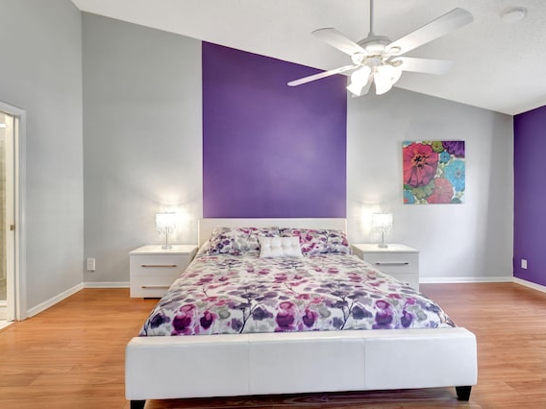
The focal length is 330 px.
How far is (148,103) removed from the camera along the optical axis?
12.9ft

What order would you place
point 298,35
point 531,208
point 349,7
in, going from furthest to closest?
point 531,208 > point 298,35 > point 349,7

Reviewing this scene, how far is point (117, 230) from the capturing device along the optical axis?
3.93 meters

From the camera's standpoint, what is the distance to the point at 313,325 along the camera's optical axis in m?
1.78

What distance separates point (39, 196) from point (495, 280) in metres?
5.27

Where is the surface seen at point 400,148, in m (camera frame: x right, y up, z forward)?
(1.58, 0.70, 4.08)

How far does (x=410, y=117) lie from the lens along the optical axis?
13.4 feet

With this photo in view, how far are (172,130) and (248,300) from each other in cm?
274

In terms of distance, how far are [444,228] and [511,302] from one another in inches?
42.4

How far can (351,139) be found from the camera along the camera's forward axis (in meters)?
4.05

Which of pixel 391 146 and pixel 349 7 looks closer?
pixel 349 7

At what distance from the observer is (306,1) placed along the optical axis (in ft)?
8.72

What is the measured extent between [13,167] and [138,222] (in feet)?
4.52

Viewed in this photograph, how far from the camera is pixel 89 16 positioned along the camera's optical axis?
3.86 meters

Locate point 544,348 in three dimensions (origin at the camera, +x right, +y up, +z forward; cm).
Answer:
(195, -103, 236)

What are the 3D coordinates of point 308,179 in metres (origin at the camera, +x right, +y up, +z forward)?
(0.43, 0.31, 4.01)

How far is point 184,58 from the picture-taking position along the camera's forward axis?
3.93m

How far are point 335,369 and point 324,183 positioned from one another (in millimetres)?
2595

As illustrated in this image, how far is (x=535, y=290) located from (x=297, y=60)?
12.7ft

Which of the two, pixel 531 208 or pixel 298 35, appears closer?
pixel 298 35

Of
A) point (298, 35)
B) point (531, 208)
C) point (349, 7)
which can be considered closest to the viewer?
point (349, 7)

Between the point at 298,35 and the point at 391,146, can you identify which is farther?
the point at 391,146

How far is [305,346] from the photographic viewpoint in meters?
1.69
